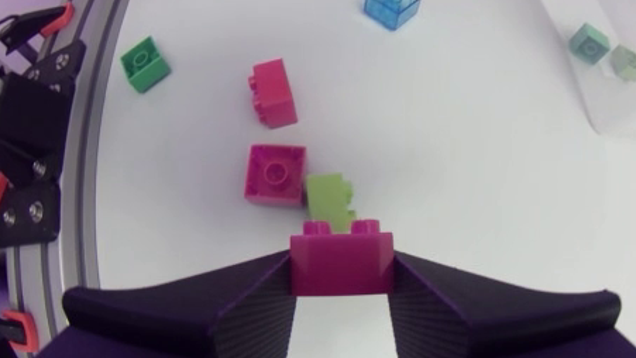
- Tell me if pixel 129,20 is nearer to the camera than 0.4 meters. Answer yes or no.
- yes
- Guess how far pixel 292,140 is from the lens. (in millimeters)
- Pixel 292,140 sits about 206 millimeters away.
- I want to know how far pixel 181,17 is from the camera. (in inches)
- 9.6 inches, roughly.
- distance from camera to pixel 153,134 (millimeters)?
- Its depth is about 212 millimeters.
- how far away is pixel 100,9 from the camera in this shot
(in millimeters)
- Estimated at 214 millimeters.
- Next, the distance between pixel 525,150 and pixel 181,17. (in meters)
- approx 0.306 meters
